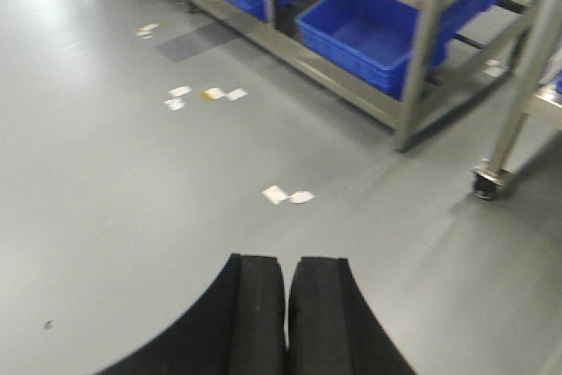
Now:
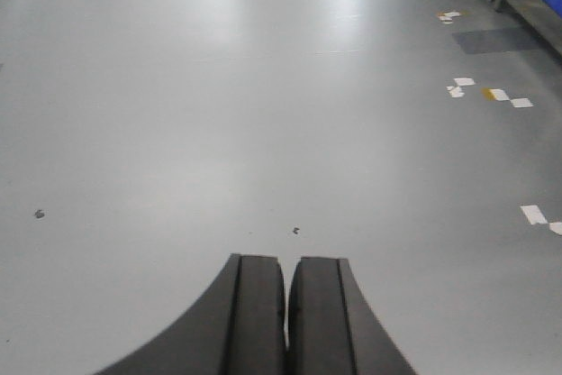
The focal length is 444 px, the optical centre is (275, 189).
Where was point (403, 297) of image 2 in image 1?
hidden
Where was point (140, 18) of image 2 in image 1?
out of view
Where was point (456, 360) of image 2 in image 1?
out of view
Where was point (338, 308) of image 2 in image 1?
on the gripper
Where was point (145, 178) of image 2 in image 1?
[22, 259]
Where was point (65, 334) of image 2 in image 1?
out of view
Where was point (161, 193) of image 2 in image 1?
[45, 272]
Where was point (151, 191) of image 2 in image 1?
[33, 273]
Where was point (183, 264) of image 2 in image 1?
[87, 353]
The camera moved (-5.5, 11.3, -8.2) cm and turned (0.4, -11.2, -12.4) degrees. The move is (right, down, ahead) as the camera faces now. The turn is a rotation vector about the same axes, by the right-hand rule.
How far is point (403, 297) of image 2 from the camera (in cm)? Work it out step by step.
Match in image 1: hidden, so can't triangulate
Estimated depth ≈ 115.9 cm
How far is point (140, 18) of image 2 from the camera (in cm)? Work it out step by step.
Match in image 1: out of view, so can't triangulate
Estimated depth ≈ 227.5 cm
